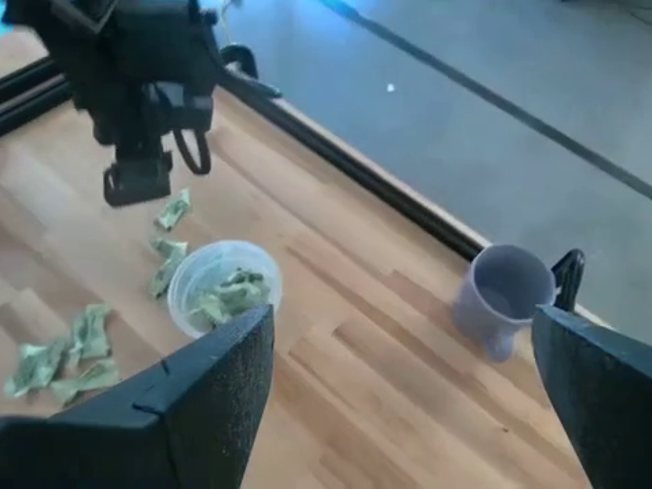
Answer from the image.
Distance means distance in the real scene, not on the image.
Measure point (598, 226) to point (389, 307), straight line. ~56.1 in
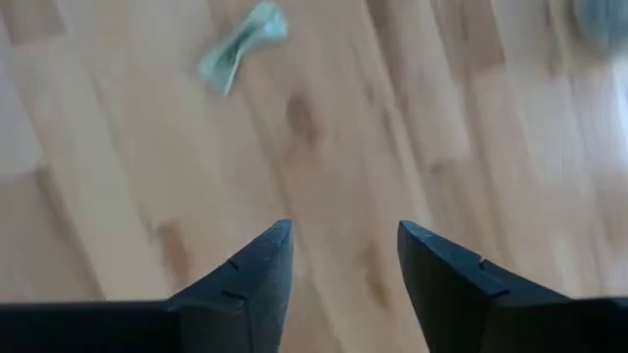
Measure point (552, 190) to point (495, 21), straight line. ~5.2 in
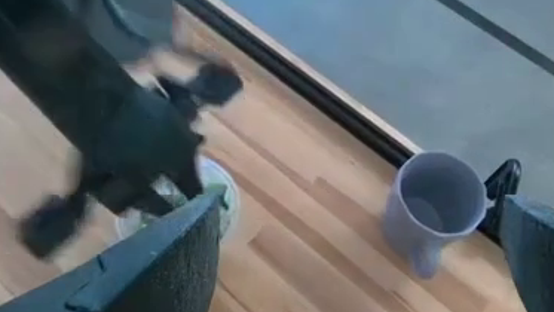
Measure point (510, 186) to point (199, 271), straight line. ~19.5 in
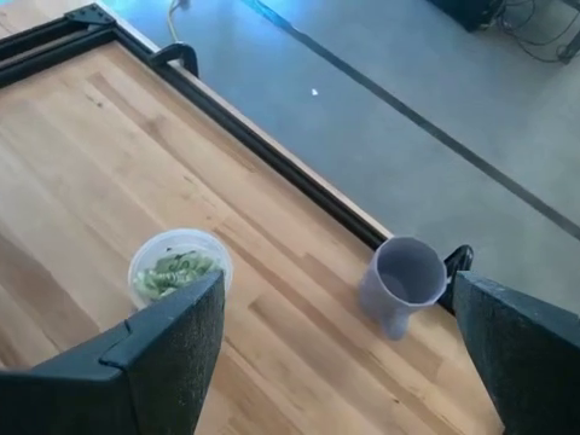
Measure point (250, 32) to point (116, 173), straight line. ~71.5 in
